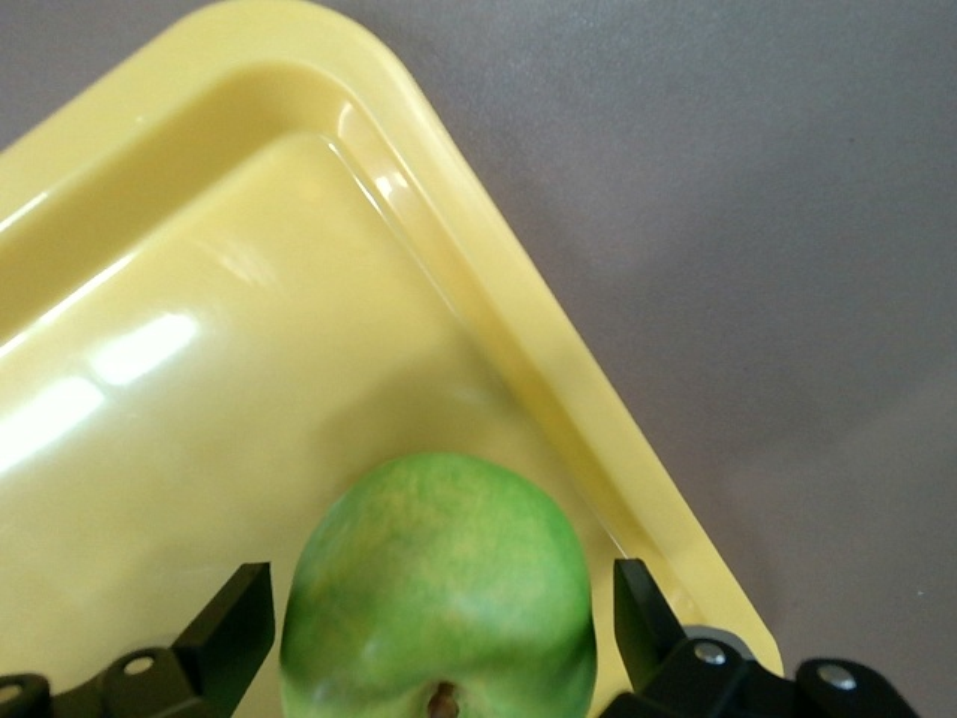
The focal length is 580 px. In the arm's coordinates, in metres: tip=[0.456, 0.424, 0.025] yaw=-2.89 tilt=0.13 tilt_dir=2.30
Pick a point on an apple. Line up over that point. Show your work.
Apple: pixel (437, 591)
Going straight down, the gripper lands at: (443, 571)
Gap right in the picture ≈ -0.002 m
Gap up in the picture ≈ 0.021 m (measured in the arm's xy plane; from this camera angle, the point appears below the landing spot)
Picture right, in the arm's axes = (cos(yaw), sin(yaw)) = (cos(-2.89), sin(-2.89)) = (-0.969, -0.249)
Picture up, in the arm's axes = (-sin(yaw), cos(yaw)) = (0.249, -0.969)
Move = gap right × picture right + gap up × picture up = -0.002 × (-0.969, -0.249) + 0.021 × (0.249, -0.969) = (0.007, -0.020) m
Goal = tip + move = (0.456, 0.424) + (0.007, -0.020) = (0.463, 0.404) m
Length of the move = √(0.007² + (-0.020)²) = 0.021 m
Lined up to begin with (within 0.02 m)? 0.021 ≥ 0.02, so no
